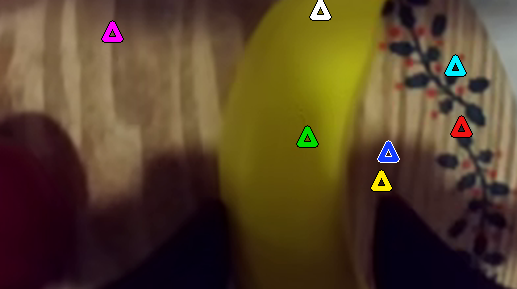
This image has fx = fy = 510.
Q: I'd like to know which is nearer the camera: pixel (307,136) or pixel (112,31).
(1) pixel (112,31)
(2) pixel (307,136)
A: 2
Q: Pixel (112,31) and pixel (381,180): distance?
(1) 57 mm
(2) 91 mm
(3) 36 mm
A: 2
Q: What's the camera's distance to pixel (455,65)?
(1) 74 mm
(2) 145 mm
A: 2
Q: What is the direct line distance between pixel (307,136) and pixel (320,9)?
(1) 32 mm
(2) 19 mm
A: 1
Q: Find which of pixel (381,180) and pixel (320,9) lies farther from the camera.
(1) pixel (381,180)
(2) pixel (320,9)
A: 1
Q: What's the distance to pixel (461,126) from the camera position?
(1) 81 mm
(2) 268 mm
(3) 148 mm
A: 3
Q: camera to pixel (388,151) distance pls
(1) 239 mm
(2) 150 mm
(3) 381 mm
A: 2
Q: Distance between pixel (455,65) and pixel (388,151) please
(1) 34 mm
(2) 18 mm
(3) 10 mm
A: 1
